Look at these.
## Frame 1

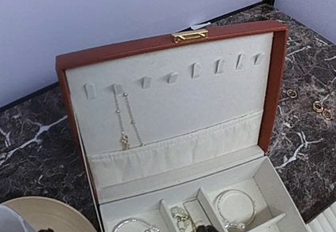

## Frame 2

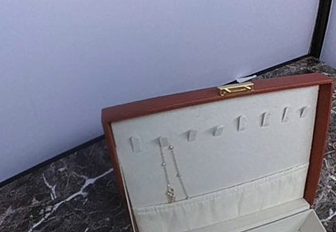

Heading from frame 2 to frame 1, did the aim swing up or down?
Down
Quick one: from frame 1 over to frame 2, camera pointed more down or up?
Up
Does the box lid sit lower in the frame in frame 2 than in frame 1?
Yes
